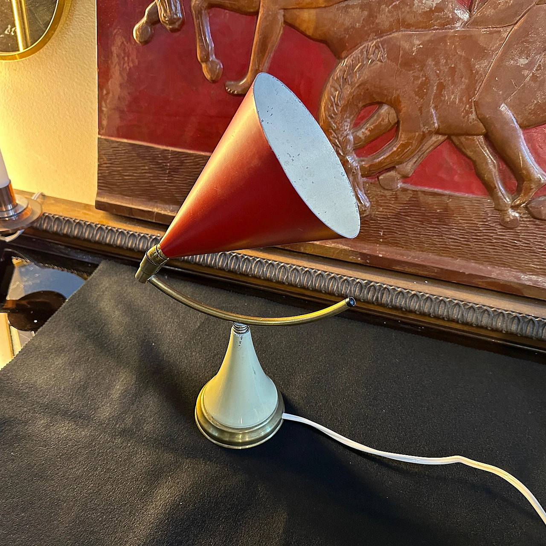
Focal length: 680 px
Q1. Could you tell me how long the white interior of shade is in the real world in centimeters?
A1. 17.6 cm

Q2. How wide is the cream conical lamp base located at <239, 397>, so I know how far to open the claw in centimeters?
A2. 9.1 cm

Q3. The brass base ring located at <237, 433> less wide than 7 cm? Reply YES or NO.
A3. NO

